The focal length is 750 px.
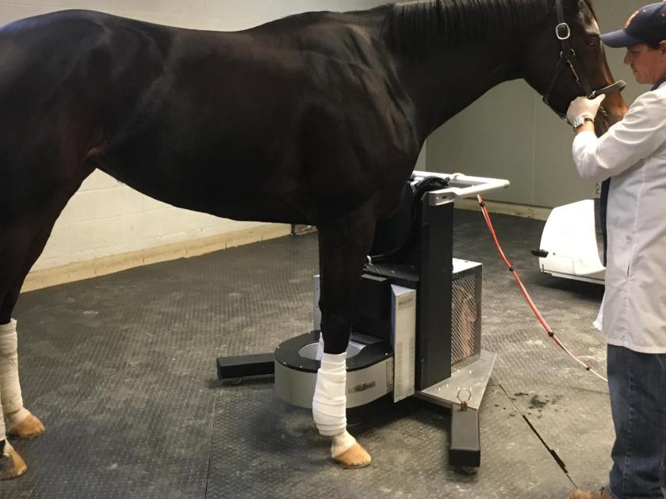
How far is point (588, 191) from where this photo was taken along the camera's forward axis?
20.9 feet

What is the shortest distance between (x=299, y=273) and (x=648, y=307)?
10.4 feet

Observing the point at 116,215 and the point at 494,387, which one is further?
the point at 116,215

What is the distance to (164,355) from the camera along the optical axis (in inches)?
136

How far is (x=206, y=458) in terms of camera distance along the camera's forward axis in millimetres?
2481

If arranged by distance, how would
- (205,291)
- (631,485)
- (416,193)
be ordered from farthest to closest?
(205,291) → (416,193) → (631,485)

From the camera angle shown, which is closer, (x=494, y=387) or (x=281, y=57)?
(x=281, y=57)

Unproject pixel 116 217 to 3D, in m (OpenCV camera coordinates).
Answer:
(-1.45, -0.21, 5.01)

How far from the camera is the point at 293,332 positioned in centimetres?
378

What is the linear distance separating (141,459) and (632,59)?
6.35ft

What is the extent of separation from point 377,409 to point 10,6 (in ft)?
10.4

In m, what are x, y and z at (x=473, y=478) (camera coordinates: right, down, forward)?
(0.44, 0.72, 2.34)

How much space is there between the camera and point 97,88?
2.10 meters

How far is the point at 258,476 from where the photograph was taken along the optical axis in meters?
2.36

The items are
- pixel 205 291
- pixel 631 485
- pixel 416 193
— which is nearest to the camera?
pixel 631 485

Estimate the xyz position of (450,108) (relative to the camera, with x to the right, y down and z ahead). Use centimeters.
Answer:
(39, -46, 245)

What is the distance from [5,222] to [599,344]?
270 centimetres

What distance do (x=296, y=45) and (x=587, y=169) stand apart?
0.93 m

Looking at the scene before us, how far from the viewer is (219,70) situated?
7.15ft

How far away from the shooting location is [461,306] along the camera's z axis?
292 centimetres

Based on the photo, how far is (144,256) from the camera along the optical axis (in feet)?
17.1

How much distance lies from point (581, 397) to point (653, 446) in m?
0.99
